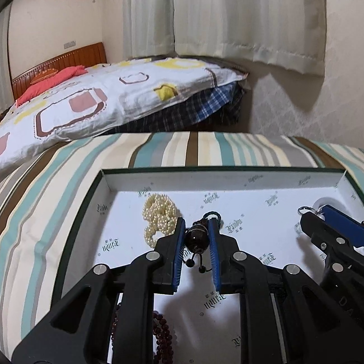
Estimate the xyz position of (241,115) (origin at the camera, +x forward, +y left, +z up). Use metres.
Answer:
(0.883, -0.328, 0.373)

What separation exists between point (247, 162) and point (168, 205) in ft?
0.427

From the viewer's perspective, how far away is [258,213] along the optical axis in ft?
0.553

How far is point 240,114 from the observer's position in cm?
88.0

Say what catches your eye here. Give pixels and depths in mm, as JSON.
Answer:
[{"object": "white tray", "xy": [224, 182], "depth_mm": 187}, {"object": "dark bead pendant", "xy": [197, 237], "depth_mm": 105}]

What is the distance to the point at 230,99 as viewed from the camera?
0.637m

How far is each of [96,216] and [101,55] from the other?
2.576 meters

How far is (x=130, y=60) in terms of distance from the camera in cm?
115.3

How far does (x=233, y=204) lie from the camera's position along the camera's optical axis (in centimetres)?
18.0

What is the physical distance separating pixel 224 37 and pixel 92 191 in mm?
800

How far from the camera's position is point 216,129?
0.995m

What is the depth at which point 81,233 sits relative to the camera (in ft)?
0.453

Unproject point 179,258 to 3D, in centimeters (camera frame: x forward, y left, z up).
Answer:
(7.9, 0.2, -3.7)

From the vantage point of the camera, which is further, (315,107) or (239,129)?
(239,129)

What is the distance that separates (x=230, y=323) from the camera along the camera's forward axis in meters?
0.097

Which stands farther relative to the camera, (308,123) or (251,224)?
(308,123)

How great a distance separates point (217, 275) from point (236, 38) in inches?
33.05

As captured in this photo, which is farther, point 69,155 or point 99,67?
point 99,67
